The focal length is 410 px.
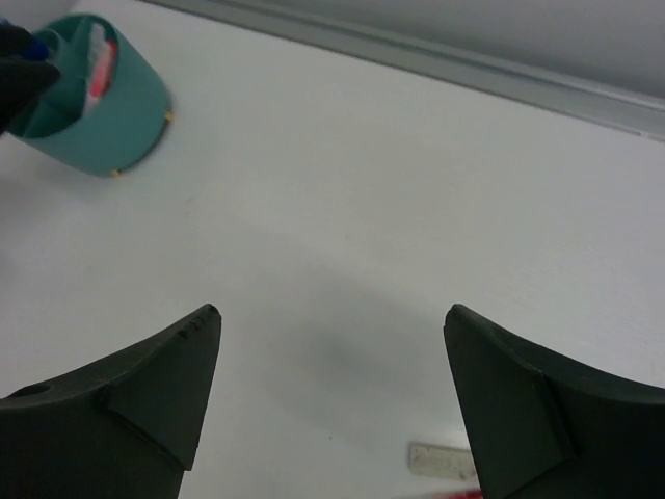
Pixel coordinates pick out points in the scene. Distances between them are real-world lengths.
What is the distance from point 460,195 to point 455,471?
224 mm

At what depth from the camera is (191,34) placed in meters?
0.507

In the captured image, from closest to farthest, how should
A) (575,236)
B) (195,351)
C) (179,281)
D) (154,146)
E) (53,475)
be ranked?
1. (53,475)
2. (195,351)
3. (575,236)
4. (179,281)
5. (154,146)

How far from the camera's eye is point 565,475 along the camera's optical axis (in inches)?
2.82

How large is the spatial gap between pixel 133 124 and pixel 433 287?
1.114ft

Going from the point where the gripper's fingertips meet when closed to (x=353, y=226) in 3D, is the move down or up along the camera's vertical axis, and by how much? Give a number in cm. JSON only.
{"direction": "up", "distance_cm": 4.8}

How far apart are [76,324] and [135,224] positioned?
12.1 centimetres

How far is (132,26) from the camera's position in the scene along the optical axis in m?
0.538

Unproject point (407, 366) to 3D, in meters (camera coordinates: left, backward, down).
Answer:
(-0.058, -0.337, 0.094)

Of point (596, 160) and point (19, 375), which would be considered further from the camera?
point (19, 375)

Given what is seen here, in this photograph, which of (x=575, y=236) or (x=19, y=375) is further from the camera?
(x=19, y=375)

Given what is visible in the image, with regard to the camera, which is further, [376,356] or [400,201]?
[400,201]

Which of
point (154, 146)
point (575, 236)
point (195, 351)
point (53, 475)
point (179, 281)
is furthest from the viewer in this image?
point (154, 146)

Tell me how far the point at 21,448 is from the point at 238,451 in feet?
1.082

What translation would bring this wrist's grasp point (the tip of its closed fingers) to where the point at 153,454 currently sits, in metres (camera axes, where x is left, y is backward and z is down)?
(0.040, 0.056, 0.023)

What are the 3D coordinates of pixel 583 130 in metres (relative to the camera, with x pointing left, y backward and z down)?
(-0.218, -0.359, -0.108)

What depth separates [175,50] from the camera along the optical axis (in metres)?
0.505

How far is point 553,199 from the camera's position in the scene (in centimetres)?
34.7

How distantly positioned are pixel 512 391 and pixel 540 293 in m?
0.267

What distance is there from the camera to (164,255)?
16.61 inches

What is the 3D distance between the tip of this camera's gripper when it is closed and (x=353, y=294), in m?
0.217

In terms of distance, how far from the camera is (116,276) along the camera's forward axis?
429 mm

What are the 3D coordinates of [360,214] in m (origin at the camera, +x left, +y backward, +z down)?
(-0.021, -0.384, -0.035)

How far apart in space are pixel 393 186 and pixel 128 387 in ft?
1.080

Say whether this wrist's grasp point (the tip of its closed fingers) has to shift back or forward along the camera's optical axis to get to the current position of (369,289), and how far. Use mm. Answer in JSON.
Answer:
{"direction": "forward", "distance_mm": 214}

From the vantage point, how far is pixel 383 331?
0.349 metres

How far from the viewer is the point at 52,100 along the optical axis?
15.29 inches
